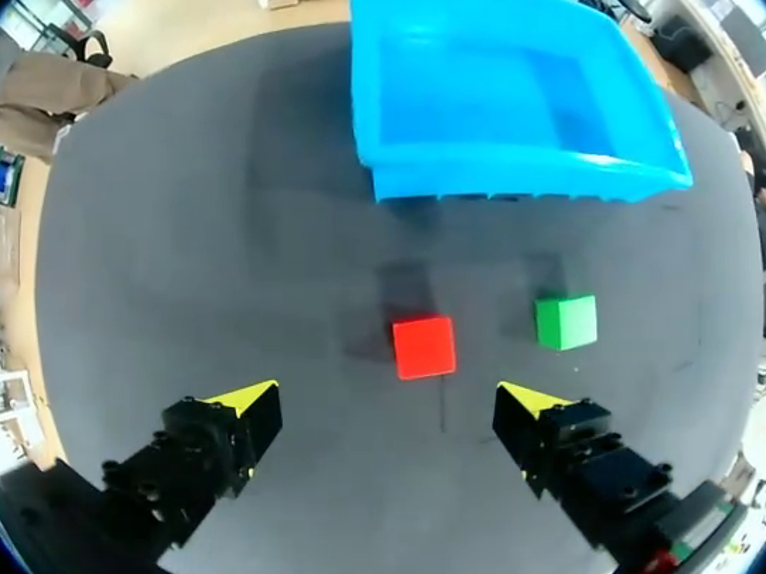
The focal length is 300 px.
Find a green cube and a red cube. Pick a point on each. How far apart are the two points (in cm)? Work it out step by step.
Green cube: at (566, 321), depth ≈ 14.7 cm
Red cube: at (424, 347), depth ≈ 14.6 cm
Offset in the image plane ≈ 8.4 cm
Depth offset = 14.7 − 14.6 = 0.1 cm
Total distance = √(offset in the image plane² + depth offset²) = √(8.4² + 0.1²) = 8.4 cm
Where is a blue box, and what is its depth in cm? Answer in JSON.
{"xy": [513, 174], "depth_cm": 13.6}
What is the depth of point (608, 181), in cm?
13.9
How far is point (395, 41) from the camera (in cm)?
17.8
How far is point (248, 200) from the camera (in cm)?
17.8
